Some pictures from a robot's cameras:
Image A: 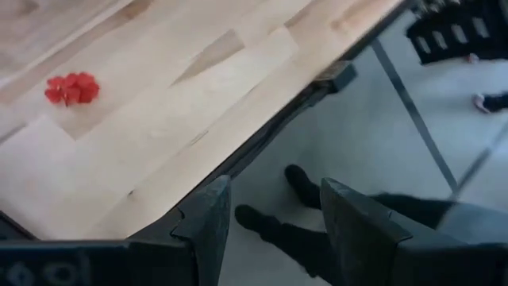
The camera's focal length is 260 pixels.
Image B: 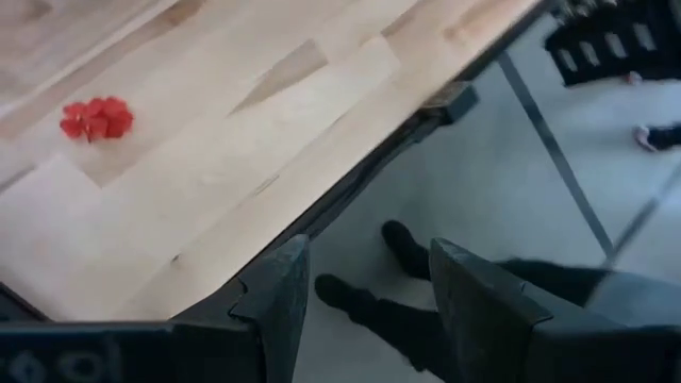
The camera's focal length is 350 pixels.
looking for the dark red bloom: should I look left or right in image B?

left

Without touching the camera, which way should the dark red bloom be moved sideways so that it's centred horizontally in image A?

right

